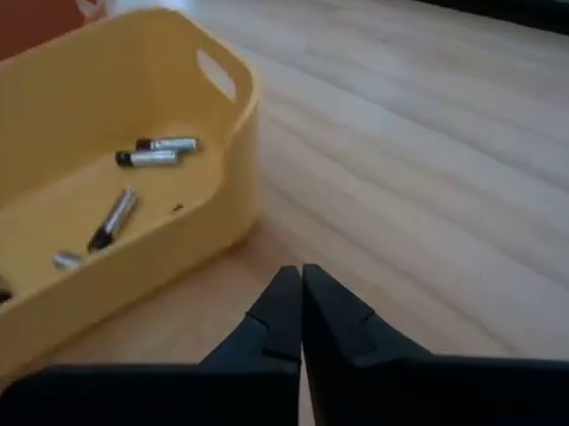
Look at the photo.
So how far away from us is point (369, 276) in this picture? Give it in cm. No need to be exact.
18cm
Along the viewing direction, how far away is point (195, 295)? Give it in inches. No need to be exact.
7in
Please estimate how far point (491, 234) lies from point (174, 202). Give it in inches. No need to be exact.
7in
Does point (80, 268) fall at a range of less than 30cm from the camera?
yep
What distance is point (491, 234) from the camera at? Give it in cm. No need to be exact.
19cm
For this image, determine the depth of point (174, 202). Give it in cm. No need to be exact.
22cm
